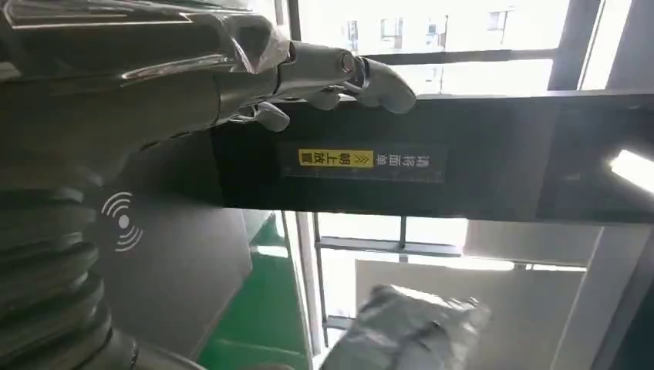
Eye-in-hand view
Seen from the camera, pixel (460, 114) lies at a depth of 35.3 cm.
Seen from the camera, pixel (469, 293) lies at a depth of 303.3 cm.
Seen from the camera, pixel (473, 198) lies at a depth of 38.9 cm.
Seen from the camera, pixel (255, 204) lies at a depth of 46.5 cm.
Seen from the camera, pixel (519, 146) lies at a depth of 35.3 cm.
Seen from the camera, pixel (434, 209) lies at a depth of 40.6 cm.
